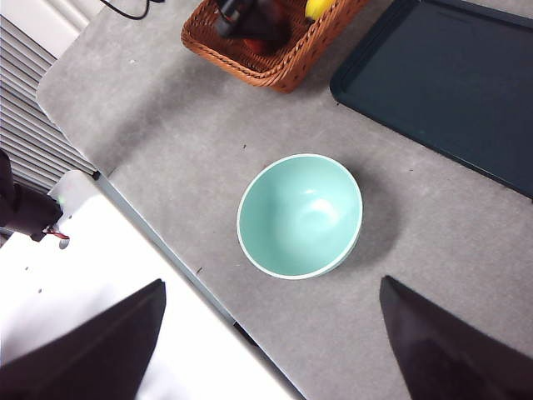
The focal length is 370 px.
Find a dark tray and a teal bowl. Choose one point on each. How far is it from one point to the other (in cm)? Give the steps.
Dark tray: at (441, 70), depth ≈ 39.6 cm
Teal bowl: at (301, 208), depth ≈ 39.5 cm
Difference in the image plane ≈ 20.7 cm
Depth difference = 39.6 - 39.5 = 0.1 cm
Total distance = √(difference in the image plane² + depth difference²) = √(20.7² + 0.1²) = 20.7 cm
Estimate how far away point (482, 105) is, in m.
0.365
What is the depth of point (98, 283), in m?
0.474
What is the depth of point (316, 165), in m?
0.363
